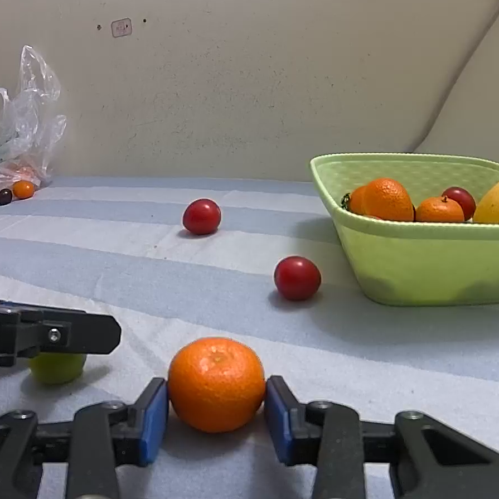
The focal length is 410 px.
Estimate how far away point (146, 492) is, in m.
0.132
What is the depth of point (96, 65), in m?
0.513
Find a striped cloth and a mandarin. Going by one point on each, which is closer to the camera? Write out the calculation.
Striped cloth: pixel (476, 378), depth ≈ 15.4 cm
Mandarin: pixel (217, 392), depth ≈ 12.4 cm
Depths: 12.4 < 15.4
Closer: mandarin
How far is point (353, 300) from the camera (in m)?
0.221
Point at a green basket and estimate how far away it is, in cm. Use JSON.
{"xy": [470, 272], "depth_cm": 18.2}
